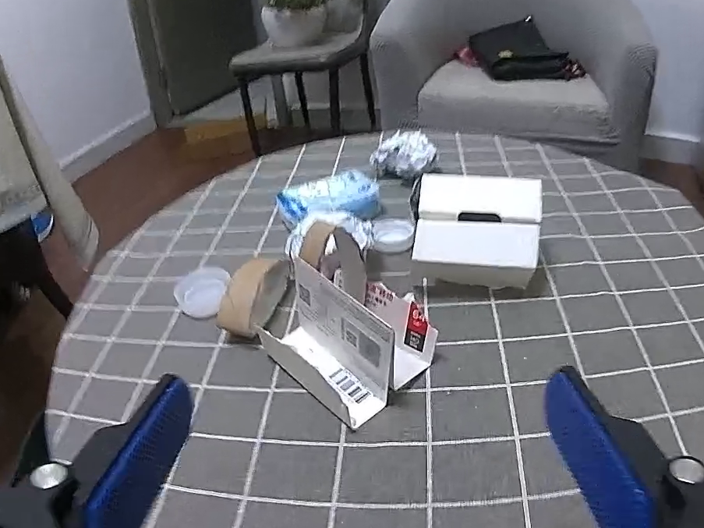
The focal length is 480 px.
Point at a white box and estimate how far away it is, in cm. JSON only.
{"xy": [478, 229], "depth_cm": 28.0}
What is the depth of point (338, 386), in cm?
23.9
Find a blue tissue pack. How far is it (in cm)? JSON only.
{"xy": [348, 190], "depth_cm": 38.3}
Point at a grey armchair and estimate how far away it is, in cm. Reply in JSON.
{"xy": [595, 116], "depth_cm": 102.7}
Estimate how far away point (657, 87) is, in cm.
143.0
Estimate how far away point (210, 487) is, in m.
0.192
